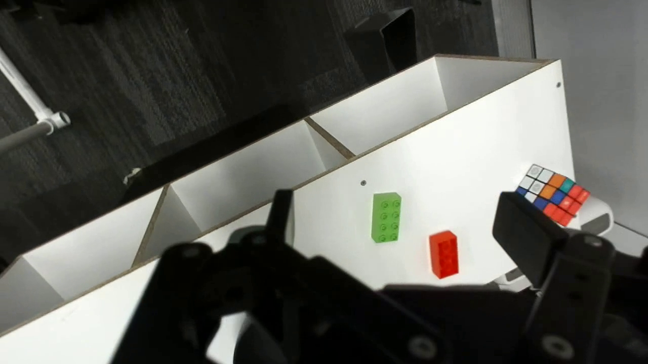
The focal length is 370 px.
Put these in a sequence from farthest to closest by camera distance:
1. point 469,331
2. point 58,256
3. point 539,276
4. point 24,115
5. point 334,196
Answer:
point 24,115
point 58,256
point 334,196
point 539,276
point 469,331

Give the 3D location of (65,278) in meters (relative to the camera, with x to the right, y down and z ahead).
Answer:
(-0.526, 0.193, 0.752)

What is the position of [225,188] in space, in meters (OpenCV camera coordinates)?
(-0.214, 0.010, 0.794)

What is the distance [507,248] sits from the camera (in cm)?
15.0

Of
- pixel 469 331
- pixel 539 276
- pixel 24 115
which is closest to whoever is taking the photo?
pixel 469 331

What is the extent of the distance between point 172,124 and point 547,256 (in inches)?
47.52

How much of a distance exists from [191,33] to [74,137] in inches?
18.68

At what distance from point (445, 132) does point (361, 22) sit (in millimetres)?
837

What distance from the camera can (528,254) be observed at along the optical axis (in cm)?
13.6

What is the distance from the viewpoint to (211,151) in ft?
3.990

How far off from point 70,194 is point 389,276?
3.651 ft

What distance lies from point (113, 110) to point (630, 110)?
1.324 m

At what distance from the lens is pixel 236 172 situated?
790 millimetres

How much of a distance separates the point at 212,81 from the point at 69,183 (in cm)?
55.2

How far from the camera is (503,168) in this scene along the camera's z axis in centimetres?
52.0

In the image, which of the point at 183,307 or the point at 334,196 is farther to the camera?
the point at 334,196

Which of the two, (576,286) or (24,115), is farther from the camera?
(24,115)

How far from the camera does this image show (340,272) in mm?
92

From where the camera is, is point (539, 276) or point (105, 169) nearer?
point (539, 276)

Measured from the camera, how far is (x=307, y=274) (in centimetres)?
9.1

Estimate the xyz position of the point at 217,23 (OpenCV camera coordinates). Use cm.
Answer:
(-32.4, -48.4, 111.7)

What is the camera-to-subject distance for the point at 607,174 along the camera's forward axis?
866 millimetres

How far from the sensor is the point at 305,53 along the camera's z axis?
1207 millimetres
